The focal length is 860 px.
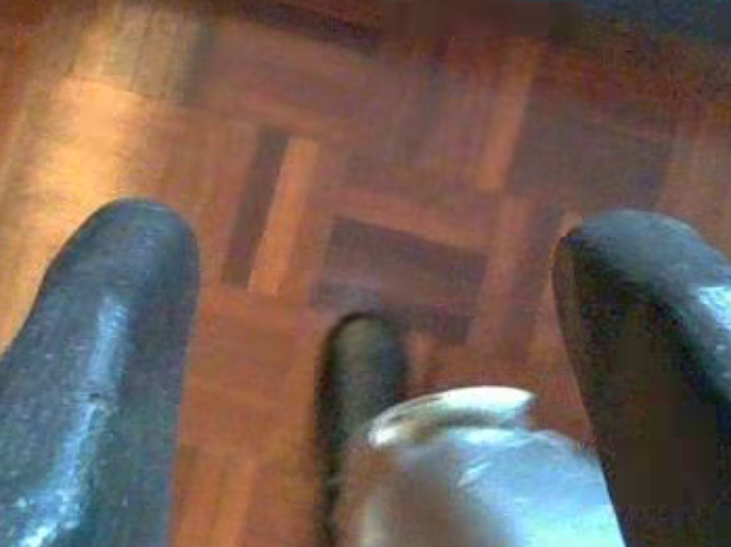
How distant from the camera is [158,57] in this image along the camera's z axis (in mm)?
637

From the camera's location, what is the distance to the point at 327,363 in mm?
658

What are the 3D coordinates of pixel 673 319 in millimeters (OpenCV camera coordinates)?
(27, 4, 77)

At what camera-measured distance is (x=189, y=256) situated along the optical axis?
9.7cm

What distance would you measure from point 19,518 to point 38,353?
0.014 meters

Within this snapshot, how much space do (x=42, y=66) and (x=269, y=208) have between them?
20.8 cm

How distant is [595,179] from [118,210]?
62.5 centimetres

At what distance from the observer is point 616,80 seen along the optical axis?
2.210ft

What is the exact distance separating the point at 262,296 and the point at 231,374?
2.56 inches

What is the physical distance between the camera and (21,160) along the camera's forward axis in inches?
24.93

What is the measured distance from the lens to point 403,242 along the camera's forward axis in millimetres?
668

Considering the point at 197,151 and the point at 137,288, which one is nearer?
the point at 137,288

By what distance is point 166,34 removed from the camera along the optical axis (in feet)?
2.087

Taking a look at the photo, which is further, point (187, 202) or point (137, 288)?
point (187, 202)

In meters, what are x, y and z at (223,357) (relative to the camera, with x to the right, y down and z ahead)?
(-0.112, 0.064, 0.660)

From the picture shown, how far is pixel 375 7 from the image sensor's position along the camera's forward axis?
65.1cm

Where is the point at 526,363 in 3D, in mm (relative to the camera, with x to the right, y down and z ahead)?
(127, 70, 683)

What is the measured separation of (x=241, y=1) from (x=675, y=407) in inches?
24.41

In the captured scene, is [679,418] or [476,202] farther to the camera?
[476,202]

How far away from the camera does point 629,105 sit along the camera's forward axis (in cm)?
67.6

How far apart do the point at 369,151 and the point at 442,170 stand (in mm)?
60
